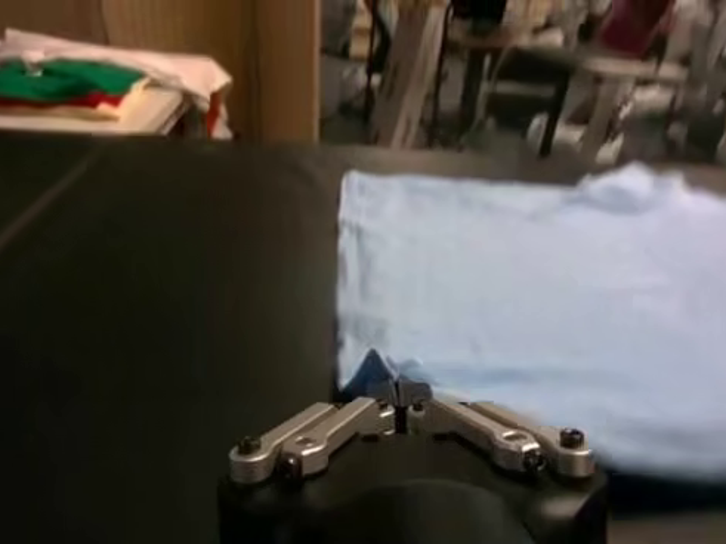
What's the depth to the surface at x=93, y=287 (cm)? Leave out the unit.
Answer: 37.4
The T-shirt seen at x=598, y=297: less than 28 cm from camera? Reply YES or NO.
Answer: NO.
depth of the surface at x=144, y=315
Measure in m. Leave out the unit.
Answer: 0.352
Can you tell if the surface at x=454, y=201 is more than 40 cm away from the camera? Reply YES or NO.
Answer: YES.
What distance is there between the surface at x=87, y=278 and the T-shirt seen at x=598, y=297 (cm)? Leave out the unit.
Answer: 41.5
